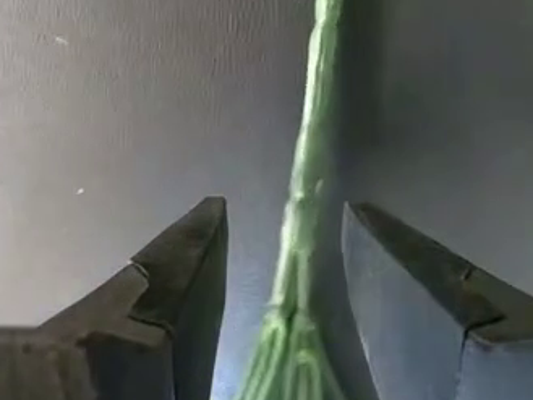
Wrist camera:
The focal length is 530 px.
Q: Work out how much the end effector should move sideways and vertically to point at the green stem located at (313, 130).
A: Lining the jaws up with the green stem located at (313, 130) requires a translation of 0.2in right and 0.7in up.
